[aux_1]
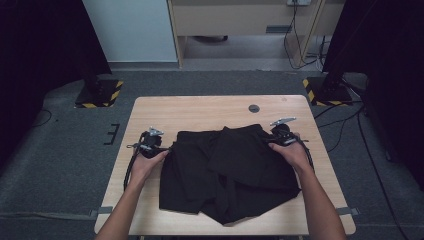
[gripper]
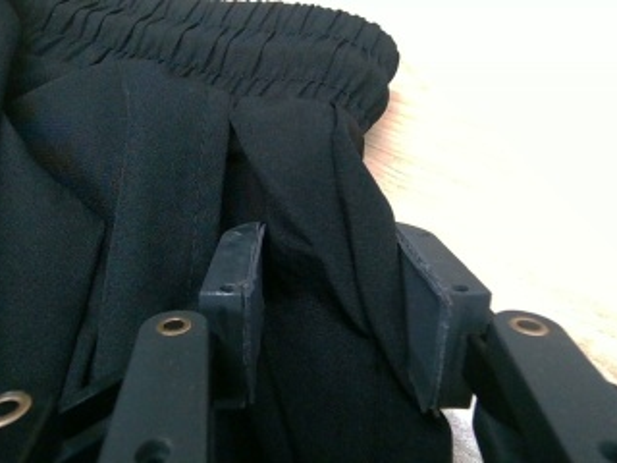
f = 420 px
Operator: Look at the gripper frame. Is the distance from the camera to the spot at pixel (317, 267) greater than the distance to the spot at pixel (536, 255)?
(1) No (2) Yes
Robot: (1) No
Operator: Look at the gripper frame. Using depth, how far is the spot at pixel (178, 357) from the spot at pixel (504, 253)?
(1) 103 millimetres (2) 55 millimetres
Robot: (1) 103 millimetres
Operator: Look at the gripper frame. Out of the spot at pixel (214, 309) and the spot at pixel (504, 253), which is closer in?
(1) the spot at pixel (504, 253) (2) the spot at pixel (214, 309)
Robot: (2) the spot at pixel (214, 309)
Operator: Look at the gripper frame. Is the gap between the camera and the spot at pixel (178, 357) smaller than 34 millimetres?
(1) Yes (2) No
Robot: (2) No
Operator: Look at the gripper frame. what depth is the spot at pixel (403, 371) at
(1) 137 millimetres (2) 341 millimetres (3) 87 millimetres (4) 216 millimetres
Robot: (3) 87 millimetres
